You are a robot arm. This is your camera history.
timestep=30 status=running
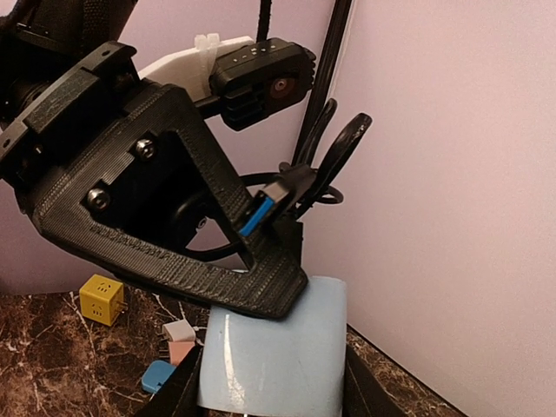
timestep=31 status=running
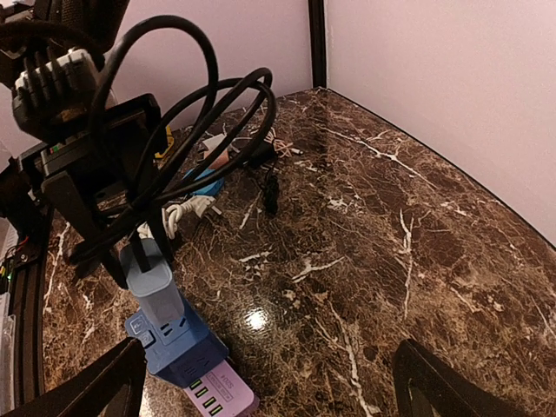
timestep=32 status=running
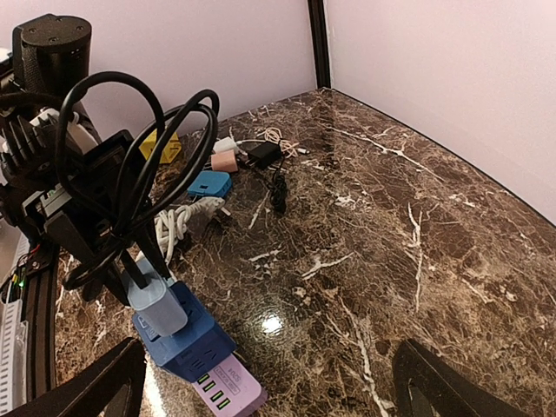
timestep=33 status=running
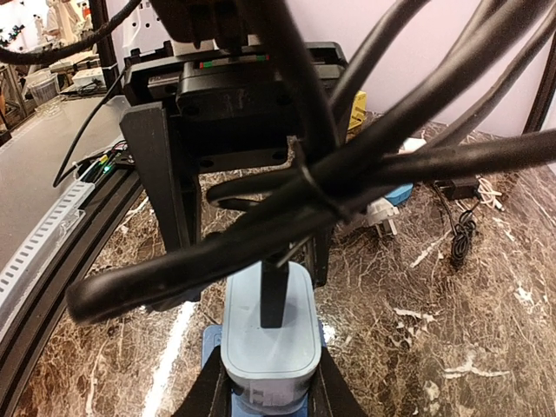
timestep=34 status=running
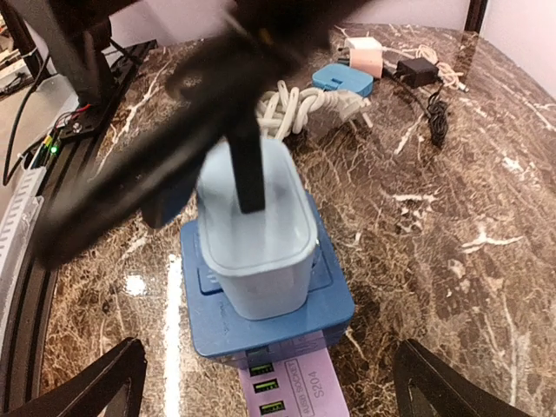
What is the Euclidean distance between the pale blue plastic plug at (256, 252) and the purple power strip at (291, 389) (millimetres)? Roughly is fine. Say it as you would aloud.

One hundred one millimetres.

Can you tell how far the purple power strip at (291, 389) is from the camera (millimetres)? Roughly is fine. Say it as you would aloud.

One hundred thirty-two millimetres.

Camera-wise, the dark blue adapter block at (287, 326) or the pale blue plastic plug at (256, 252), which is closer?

The pale blue plastic plug.

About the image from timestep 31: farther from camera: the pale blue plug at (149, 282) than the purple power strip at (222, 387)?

No.

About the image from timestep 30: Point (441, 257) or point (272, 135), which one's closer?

Point (441, 257).

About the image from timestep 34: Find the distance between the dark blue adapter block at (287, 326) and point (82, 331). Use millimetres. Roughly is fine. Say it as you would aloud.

One hundred eighty-three millimetres.

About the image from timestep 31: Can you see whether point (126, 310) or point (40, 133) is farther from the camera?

Point (126, 310).

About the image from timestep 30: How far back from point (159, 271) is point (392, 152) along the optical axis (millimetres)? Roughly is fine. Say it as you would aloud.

Five hundred millimetres.

